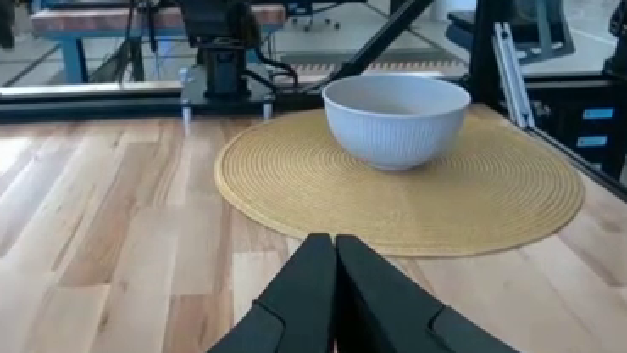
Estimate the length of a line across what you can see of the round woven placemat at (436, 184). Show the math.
Actual size ≈ 36.4 cm
Edge pixels: (215, 180), (581, 188)
Size in pixels = sqrt((581 - 215)^2 + (188 - 180)^2) = 366 px
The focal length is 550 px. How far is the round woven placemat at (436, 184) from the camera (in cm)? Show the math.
Distance from the camera = focal length * actual size / size in pixels = 550 * 36.4 / 366 = 54.7 cm
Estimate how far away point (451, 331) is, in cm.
6.7
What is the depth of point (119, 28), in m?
1.643
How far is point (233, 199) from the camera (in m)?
0.524
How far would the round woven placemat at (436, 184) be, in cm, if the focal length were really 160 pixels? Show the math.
Distance from the camera = focal length * actual size / size in pixels = 160 * 36.4 / 366 = 15.9 cm
